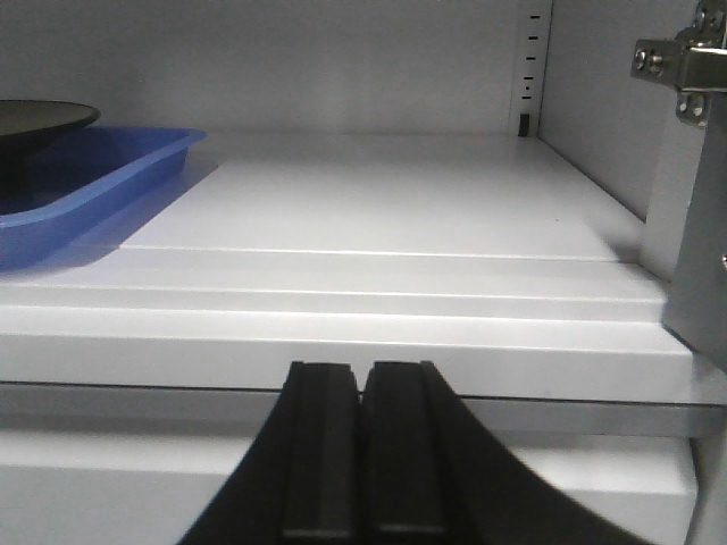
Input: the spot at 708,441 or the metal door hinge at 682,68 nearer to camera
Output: metal door hinge at 682,68
